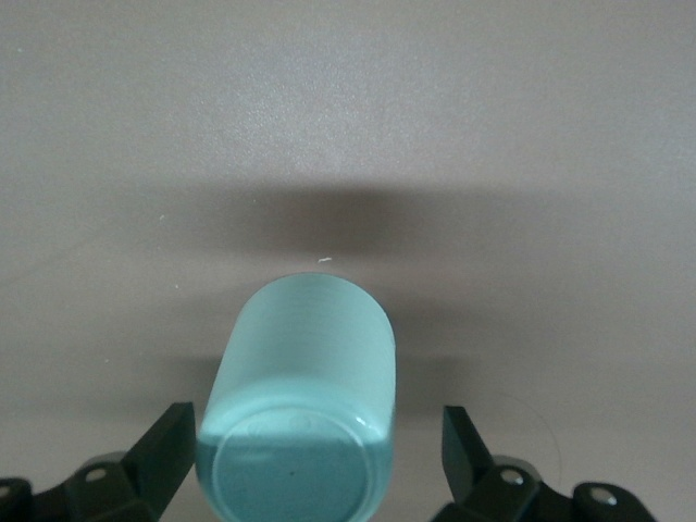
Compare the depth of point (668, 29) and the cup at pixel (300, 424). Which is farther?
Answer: Point (668, 29)
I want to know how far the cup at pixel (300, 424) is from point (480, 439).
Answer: 5.3 cm
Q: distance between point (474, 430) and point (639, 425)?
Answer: 14.0 cm
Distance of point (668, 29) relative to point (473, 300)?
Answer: 13.6 cm
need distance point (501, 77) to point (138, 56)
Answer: 14.9 cm
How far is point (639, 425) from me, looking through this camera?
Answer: 21.1 cm
